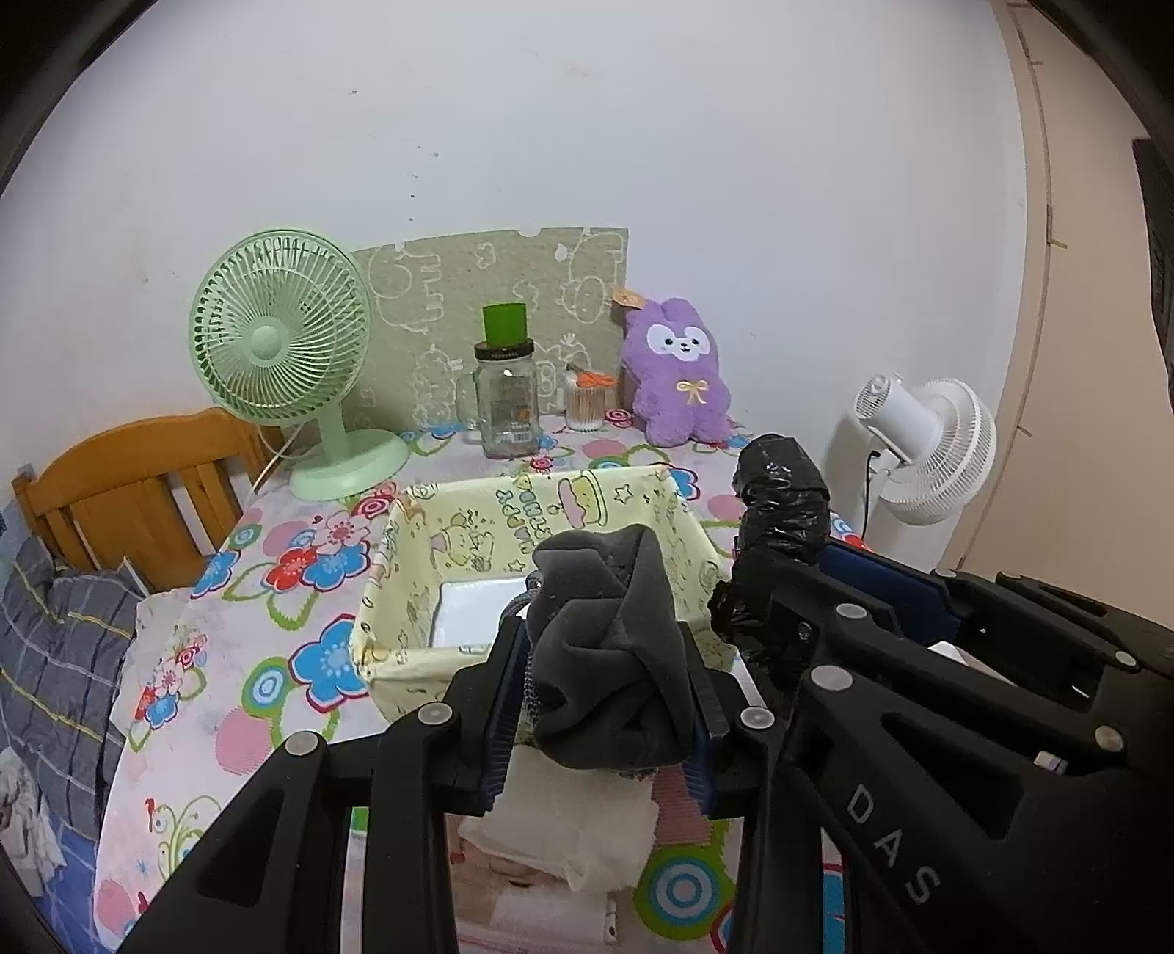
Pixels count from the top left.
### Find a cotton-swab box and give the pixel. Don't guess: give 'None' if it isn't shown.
[591, 400]

